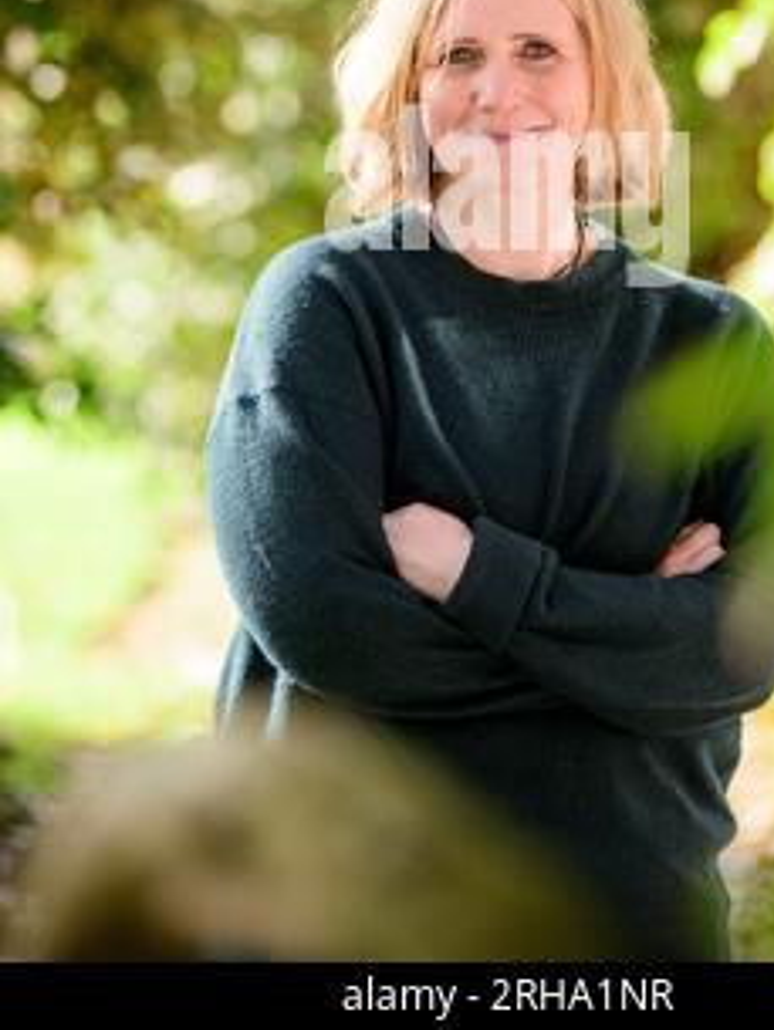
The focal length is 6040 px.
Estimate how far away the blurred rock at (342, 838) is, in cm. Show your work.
Edges: (4, 935), (609, 935)
True size ≈ 38.3 cm
Size in the image = 609 − 4 = 605 px
Depth = focal length × true size / size in the image = 6040 × 38.3 / 605 = 382.4 cm
